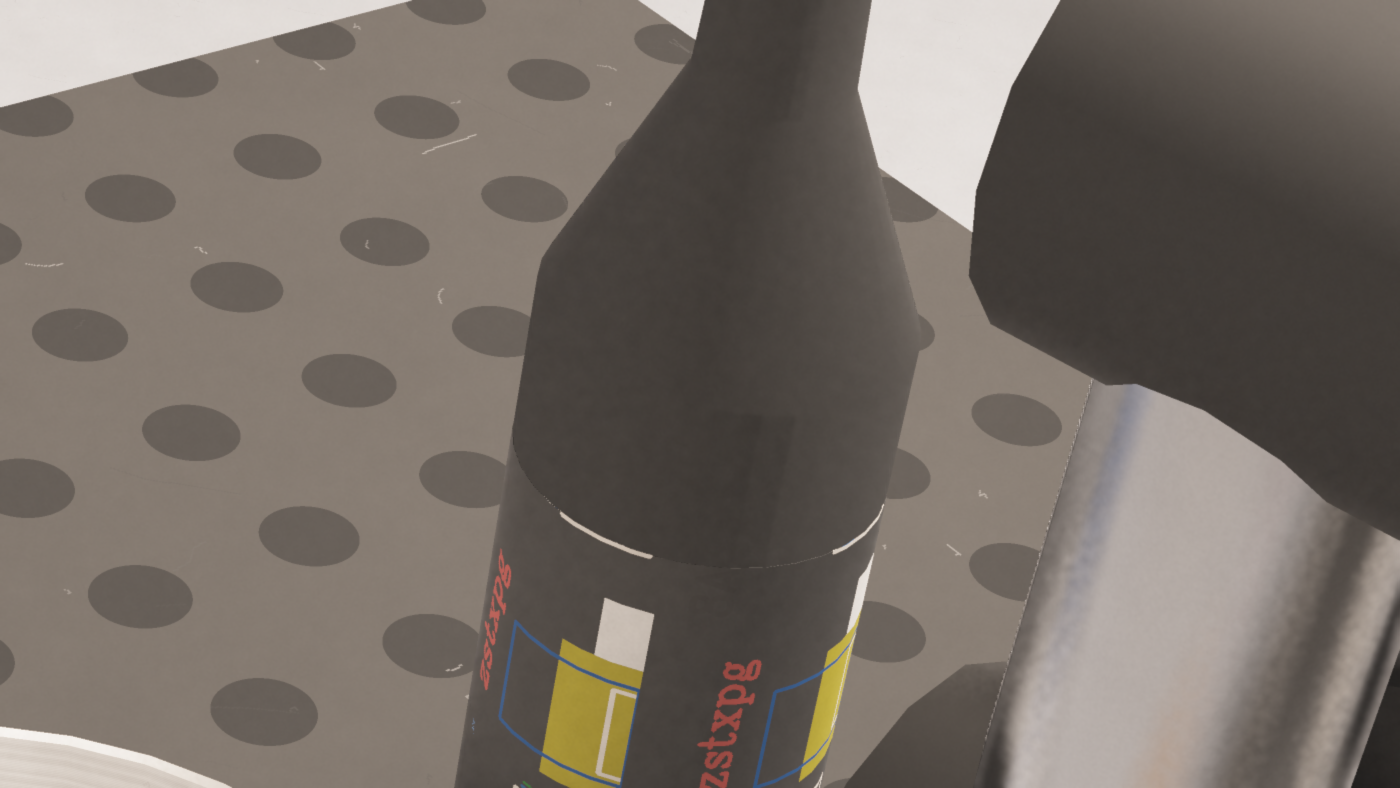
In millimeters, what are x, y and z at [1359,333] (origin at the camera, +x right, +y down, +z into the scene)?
(86, -8, 521)

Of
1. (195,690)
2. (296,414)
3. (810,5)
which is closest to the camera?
(810,5)

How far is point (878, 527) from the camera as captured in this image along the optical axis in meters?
0.80

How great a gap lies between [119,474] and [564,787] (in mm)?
253

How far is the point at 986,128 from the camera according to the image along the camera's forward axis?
9.153 ft

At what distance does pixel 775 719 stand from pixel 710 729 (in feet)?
0.05

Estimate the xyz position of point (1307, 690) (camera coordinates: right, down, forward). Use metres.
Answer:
(0.086, 0.042, 0.567)

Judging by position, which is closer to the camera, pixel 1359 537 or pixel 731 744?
pixel 1359 537

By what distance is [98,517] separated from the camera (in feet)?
3.28

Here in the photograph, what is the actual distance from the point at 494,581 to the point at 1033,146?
285mm

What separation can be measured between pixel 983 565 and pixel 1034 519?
0.094 ft

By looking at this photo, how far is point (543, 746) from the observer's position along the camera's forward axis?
80.1 centimetres

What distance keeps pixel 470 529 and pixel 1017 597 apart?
14.3cm

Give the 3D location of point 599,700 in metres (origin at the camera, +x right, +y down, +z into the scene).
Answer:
(-0.020, 0.061, 0.788)

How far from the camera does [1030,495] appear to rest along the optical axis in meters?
1.08

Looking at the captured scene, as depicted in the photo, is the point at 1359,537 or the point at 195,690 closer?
the point at 1359,537

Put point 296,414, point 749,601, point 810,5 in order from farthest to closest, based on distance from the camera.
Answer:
1. point 296,414
2. point 749,601
3. point 810,5

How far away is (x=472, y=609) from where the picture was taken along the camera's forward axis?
994mm

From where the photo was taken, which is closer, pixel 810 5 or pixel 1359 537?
pixel 1359 537

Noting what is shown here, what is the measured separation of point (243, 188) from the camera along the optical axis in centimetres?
114.2

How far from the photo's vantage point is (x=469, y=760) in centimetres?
82.8

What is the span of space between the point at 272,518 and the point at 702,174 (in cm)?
30.1

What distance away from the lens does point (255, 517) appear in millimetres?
1011
